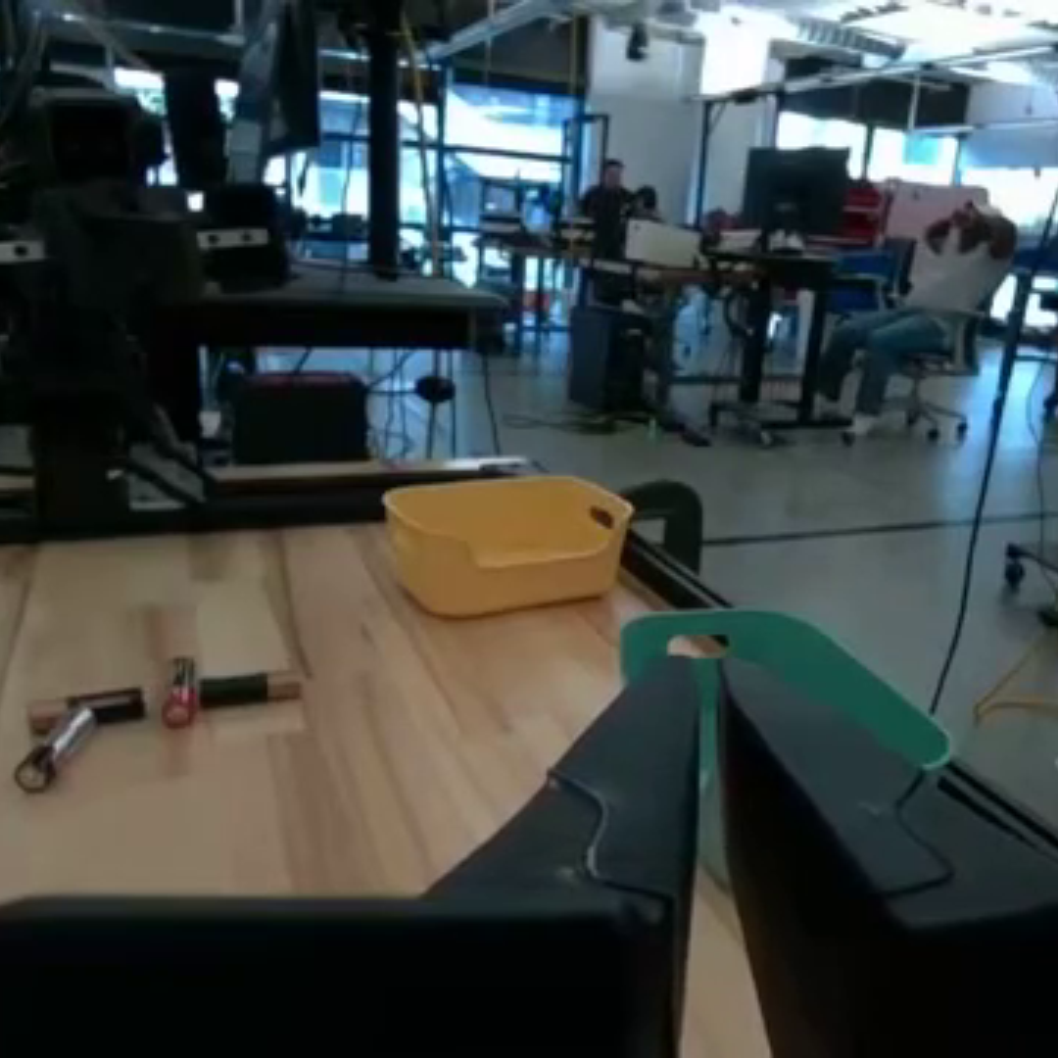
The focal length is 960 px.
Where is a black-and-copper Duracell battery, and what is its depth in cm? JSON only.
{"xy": [45, 762], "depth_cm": 40.3}
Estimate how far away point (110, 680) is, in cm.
49.2
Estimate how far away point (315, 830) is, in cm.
38.8
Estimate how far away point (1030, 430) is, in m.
4.999
